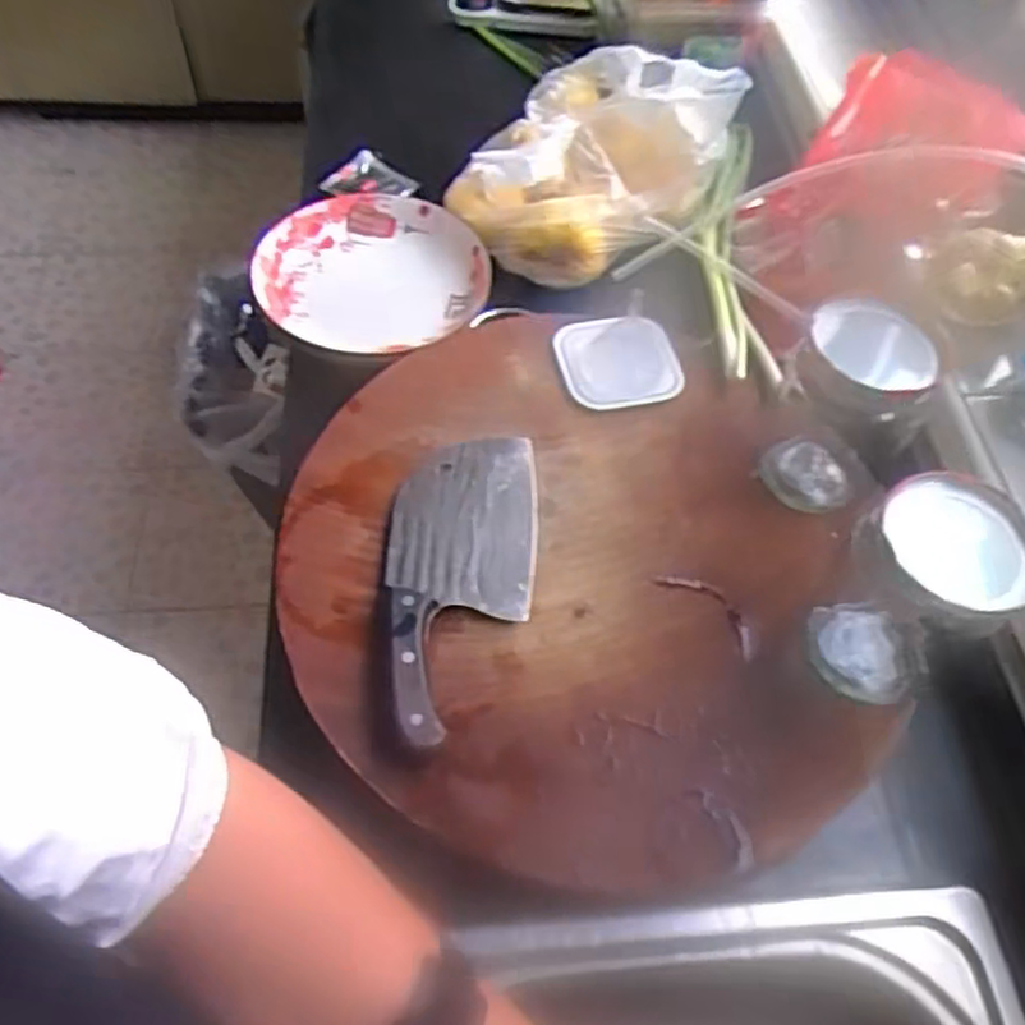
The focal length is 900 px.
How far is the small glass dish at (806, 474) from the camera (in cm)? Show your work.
Edge pixels: (757, 474), (852, 474)
Physical size ≈ 6.9 cm
Size in pixels = 852 − 757 = 95 px
Distance = focal length × physical size / size in pixels = 900 × 6.9 / 95 = 65.4 cm
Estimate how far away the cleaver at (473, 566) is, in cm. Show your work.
Edge pixels: (442, 447), (440, 744)
Physical size ≈ 19.7 cm
Size in pixels = √((442 − 440)² + (744 − 447)²) = 297 px
Distance = focal length × physical size / size in pixels = 900 × 19.7 / 297 = 59.7 cm
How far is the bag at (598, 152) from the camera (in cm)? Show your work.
Edge pixels: (695, 60), (506, 272)
Physical size ≈ 26.4 cm
Size in pixels = √((695 − 506)² + (272 − 60)²) = 284 px
Distance = focal length × physical size / size in pixels = 900 × 26.4 / 284 = 83.7 cm
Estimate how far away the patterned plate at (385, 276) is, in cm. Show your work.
Edge pixels: (250, 274), (492, 274)
Physical size ≈ 22.0 cm
Size in pixels = 492 − 250 = 242 px
Distance = focal length × physical size / size in pixels = 900 × 22.0 / 242 = 81.8 cm
